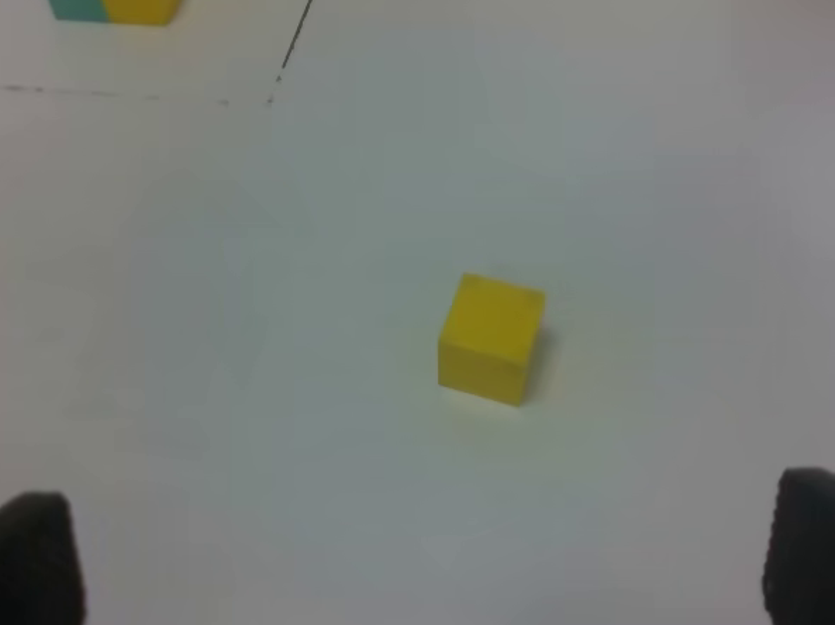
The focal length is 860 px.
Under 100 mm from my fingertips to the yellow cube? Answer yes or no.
no

